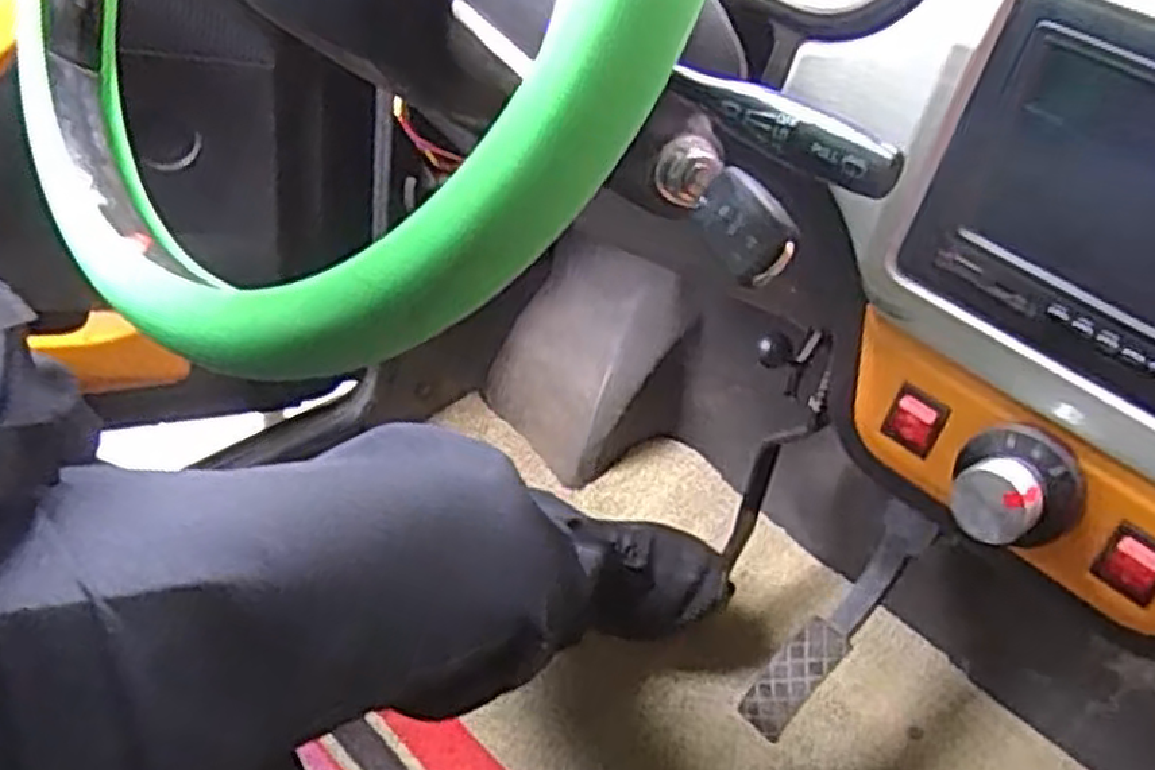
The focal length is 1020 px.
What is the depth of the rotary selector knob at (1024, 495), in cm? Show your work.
Endpoints: (950, 492), (1084, 492)
Actual span ≈ 6.0 cm
Apparent span = 1084 - 950 = 134 px
Depth = focal length * actual span / apparent span = 1020 * 6.0 / 134 = 45.7 cm
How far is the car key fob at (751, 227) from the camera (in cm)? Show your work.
Endpoints: (708, 182), (783, 272)
Actual span ≈ 5.0 cm
Apparent span = sqrt((783 - 708)^2 + (272 - 182)^2) = 117 px
Depth = focal length * actual span / apparent span = 1020 * 5.0 / 117 = 43.6 cm
